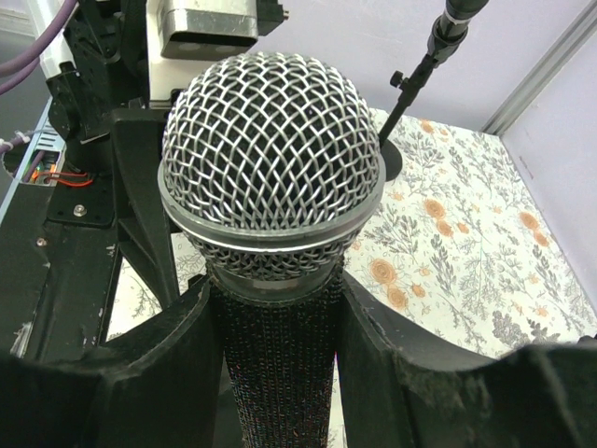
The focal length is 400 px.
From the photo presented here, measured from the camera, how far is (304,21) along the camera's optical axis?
699 millimetres

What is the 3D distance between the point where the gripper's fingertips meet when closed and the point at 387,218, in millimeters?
498

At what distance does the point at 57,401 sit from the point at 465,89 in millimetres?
938

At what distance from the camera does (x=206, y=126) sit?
80 millimetres

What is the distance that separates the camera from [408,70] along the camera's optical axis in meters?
0.795

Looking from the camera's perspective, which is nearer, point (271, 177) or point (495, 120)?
point (271, 177)

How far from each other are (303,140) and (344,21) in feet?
2.350

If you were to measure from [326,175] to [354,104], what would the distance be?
0.062 feet

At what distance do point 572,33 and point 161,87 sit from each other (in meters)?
0.827

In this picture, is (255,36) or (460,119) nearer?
(255,36)

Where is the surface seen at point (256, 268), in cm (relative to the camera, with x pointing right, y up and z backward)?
(-0.9, -1.0, -8.8)

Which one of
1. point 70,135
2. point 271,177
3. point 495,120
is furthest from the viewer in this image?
point 495,120

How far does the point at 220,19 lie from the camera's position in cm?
17.9

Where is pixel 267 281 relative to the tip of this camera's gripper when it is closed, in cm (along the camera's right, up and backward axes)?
(0.0, 0.7, 5.6)

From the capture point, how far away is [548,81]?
0.811m

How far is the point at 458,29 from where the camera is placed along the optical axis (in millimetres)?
497

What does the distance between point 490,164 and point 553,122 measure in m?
0.138

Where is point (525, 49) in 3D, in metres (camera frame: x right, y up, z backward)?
(0.432, 0.332, -0.783)

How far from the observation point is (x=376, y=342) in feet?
0.242

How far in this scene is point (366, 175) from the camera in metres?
0.086

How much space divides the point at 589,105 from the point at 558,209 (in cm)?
18.9

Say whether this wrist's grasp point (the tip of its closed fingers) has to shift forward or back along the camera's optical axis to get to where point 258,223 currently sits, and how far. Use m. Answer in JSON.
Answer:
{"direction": "back", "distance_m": 0.070}

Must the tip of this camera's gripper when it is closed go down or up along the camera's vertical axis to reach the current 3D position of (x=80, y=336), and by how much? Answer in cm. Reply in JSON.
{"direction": "down", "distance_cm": 9.1}

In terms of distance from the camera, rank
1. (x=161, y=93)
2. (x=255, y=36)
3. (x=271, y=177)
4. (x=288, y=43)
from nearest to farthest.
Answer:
(x=271, y=177) < (x=255, y=36) < (x=161, y=93) < (x=288, y=43)

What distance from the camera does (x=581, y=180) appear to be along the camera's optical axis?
0.725 m

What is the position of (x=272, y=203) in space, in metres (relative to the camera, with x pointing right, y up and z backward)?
(-0.005, 0.004, -0.078)
